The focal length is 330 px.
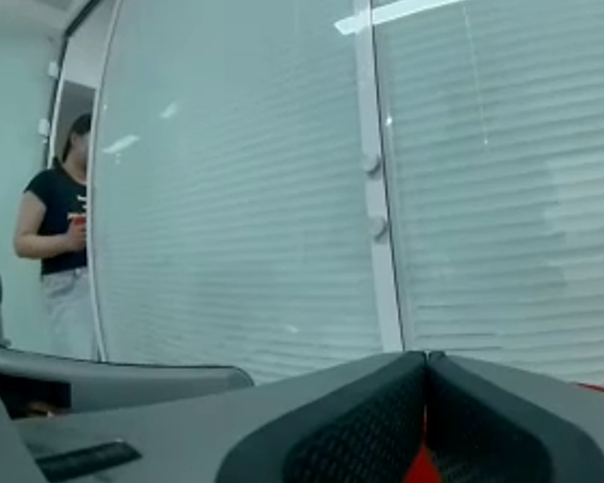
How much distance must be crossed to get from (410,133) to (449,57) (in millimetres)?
127

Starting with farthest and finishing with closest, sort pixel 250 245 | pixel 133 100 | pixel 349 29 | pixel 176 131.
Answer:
1. pixel 133 100
2. pixel 176 131
3. pixel 250 245
4. pixel 349 29

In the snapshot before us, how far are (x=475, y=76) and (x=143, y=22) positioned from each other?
3.477 ft

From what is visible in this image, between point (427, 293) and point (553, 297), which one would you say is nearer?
point (553, 297)

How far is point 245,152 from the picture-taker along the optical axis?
63.5 cm

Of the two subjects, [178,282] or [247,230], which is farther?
[178,282]

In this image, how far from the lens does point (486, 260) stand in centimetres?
37.5

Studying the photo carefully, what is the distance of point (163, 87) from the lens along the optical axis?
0.827 meters

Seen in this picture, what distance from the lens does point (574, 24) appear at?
26.3 centimetres

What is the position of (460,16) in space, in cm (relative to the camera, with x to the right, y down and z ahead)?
(20.7, -32.8, 36.4)

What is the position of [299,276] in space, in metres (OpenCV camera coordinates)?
(-0.004, 0.057, 0.568)

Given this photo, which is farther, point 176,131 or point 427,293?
point 176,131

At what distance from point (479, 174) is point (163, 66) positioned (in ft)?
2.803

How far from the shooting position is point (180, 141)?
767 mm

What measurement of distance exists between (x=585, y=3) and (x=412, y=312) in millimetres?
509

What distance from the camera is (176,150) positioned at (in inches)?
30.65

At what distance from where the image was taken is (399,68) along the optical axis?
0.431m

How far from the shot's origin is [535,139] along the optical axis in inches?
12.56

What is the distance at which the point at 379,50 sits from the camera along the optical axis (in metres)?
0.449

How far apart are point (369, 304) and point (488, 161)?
27.3cm

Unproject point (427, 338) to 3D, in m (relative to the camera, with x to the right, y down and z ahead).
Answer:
(0.167, 0.143, 0.436)

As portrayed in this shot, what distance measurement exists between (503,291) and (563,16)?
39.2cm

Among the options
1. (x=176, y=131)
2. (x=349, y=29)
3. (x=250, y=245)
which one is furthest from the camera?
(x=176, y=131)
